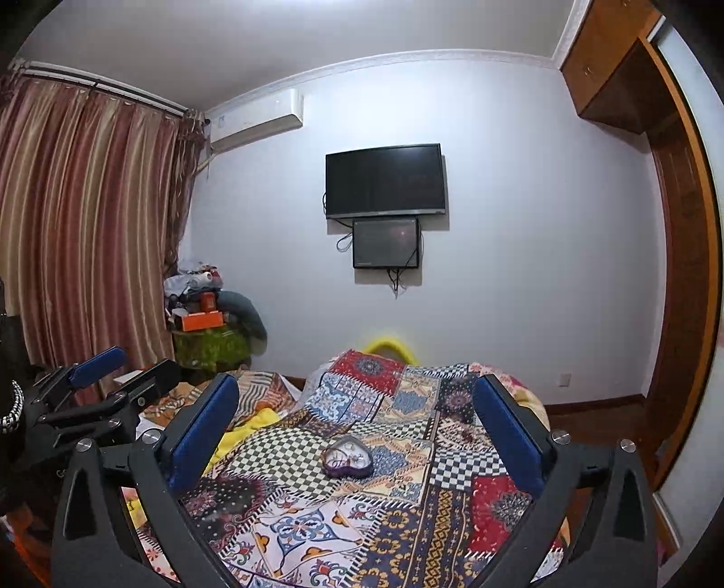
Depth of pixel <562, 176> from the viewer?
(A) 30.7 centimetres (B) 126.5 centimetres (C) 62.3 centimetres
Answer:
(B) 126.5 centimetres
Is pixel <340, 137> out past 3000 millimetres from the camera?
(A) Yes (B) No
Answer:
(B) No
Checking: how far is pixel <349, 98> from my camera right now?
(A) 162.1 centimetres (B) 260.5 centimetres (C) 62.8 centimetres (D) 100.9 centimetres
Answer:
(A) 162.1 centimetres
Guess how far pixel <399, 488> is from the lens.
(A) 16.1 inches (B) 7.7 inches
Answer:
(A) 16.1 inches
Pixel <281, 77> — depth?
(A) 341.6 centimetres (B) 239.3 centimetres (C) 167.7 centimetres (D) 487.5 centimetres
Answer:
(C) 167.7 centimetres
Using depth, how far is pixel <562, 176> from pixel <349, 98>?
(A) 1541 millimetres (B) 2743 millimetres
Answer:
(A) 1541 millimetres
